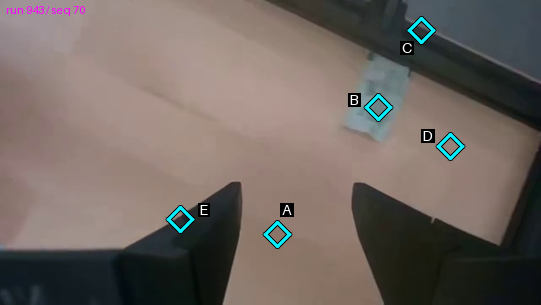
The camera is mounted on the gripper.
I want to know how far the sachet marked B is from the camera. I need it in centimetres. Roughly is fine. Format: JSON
{"estimate_cm": 20}
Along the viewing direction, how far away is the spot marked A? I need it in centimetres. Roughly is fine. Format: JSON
{"estimate_cm": 19}
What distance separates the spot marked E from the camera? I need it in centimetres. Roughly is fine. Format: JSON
{"estimate_cm": 7}
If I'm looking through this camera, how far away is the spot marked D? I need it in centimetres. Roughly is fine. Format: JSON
{"estimate_cm": 20}
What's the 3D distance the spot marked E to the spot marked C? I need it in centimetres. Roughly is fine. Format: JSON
{"estimate_cm": 20}
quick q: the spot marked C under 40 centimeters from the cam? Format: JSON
{"estimate": true}
